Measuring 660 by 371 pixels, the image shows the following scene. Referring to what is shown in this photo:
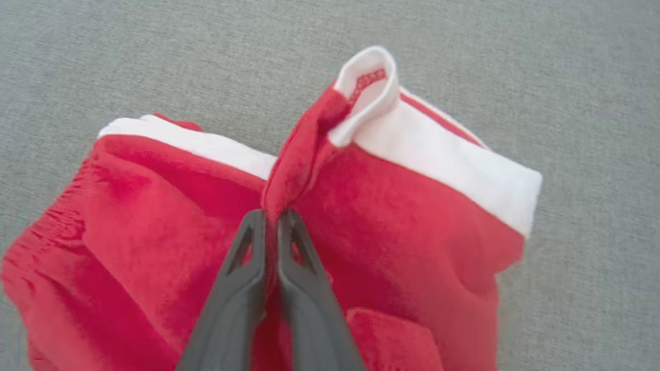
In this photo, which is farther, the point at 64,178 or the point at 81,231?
the point at 64,178

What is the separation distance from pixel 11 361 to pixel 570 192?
11.53 inches

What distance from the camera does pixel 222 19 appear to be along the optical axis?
21.0 centimetres

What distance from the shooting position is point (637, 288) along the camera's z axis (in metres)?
0.19

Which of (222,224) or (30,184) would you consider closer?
(222,224)

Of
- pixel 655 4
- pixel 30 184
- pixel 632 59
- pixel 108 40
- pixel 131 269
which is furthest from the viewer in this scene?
pixel 655 4

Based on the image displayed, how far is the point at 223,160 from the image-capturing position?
13.4cm

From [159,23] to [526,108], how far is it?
0.22 metres

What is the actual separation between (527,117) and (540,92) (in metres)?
0.02

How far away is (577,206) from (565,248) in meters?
0.02

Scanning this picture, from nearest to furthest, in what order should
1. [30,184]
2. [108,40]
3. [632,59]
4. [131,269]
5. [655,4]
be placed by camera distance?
[131,269] < [30,184] < [108,40] < [632,59] < [655,4]

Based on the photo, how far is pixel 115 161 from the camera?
12.8 centimetres

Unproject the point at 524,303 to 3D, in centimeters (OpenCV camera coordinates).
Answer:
(9.1, 5.6, 17.8)

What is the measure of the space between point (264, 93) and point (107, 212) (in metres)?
0.10

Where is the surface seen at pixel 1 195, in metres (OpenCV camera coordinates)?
(-0.175, 0.005, 0.165)

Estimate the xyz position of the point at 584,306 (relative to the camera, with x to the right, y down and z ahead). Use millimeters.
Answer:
(120, 57, 181)

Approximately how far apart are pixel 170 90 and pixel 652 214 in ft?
0.87

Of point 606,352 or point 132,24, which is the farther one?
point 132,24

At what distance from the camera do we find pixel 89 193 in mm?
123

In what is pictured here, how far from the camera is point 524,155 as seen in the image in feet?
0.66

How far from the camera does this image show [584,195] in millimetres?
197

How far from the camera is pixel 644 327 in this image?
7.16 inches

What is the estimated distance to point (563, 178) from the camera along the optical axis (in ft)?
0.65
